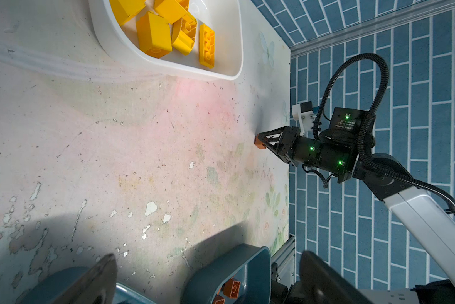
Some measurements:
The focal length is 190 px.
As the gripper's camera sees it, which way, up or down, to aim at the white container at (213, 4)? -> Up
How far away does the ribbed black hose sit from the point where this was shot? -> 33.0 cm
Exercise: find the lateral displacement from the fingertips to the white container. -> Right: 1.6 cm
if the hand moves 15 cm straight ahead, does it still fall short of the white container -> Yes
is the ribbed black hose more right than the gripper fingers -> Yes
